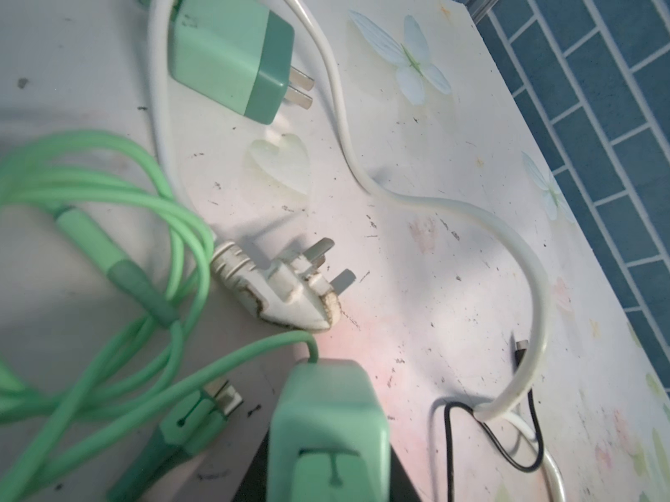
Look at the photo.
Could you tell me how far apart the green charger located at column 220, row 52 and point column 99, row 463 really are? Reply in plain English.
Approximately 13.9 cm.

If I'm looking through this camera, how far away is the green charger located at column 220, row 52? Reply in plain English.
The camera is 11.7 cm from the green charger located at column 220, row 52.

Which lies at the greater depth: point column 99, row 463 or point column 466, row 21? Reply in plain English.
That's point column 466, row 21.

Which is closer to the camera if you compare point column 555, row 383 and point column 339, row 407? Reply in plain English.
I'd say point column 339, row 407.

Point column 267, row 302 — depth? Reply in plain English.
It's 9.5 cm away.

